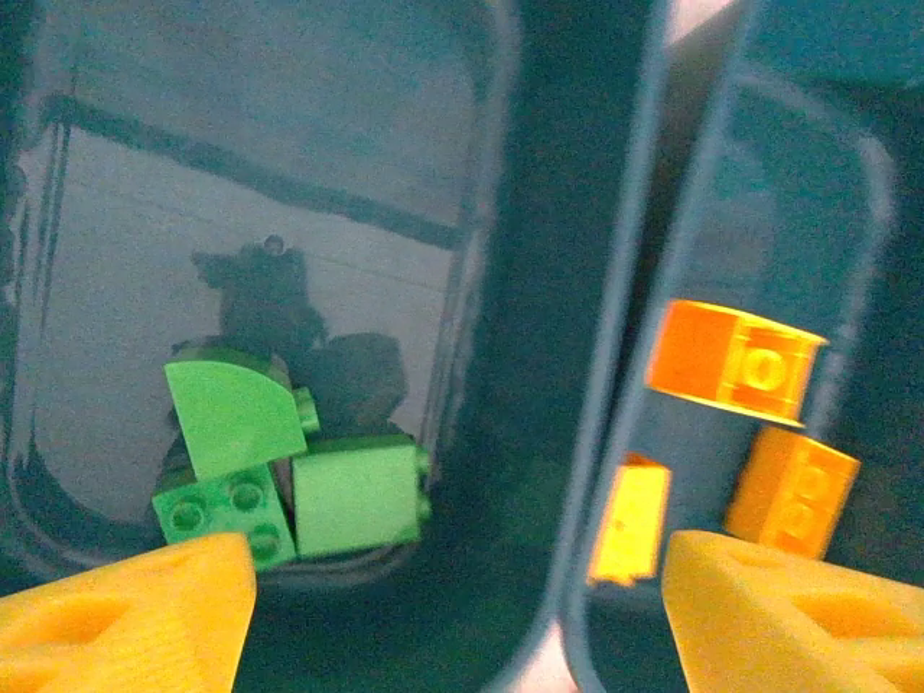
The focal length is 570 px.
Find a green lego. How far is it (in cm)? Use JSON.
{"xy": [361, 498], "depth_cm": 17.5}
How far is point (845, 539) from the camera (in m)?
0.235
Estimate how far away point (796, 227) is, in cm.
23.7
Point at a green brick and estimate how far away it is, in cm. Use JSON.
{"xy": [238, 415], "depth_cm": 14.6}
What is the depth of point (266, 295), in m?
0.175
